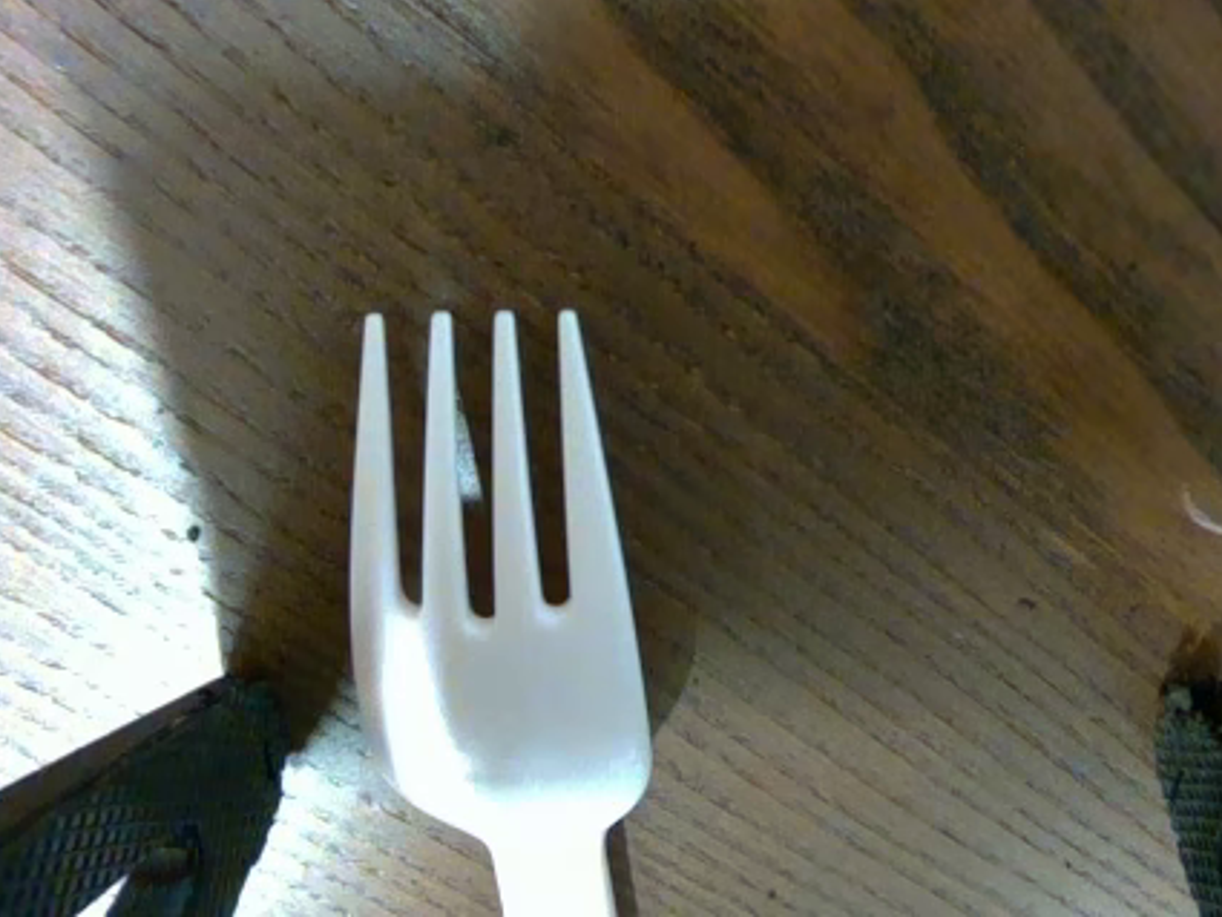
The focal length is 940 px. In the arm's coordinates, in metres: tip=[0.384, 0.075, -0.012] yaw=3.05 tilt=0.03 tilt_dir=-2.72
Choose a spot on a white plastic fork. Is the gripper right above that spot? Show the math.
White plastic fork: pixel (504, 702)
Where the gripper would land: (703, 718)
Gap right in the image ~ -0.018 m
Gap up in the image ~ 0.009 m
Image right, in the arm's axes = (cos(yaw), sin(yaw)) = (cos(3.05), sin(3.05)) = (-0.996, 0.091)
Image up, in the arm's axes = (-sin(yaw), cos(yaw)) = (-0.091, -0.996)
Move = gap right * image right + gap up * image up = -0.018 * (-0.996, 0.091) + 0.009 * (-0.091, -0.996) = (0.017, -0.011) m
Goal = tip + move = (0.384, 0.075) + (0.017, -0.011) = (0.401, 0.064) m
Length of the move = sqrt(0.017**2 + (-0.011)**2) = 0.02025 m
Lined up (within 0.02 m)? 0.02025 >= 0.02, so no
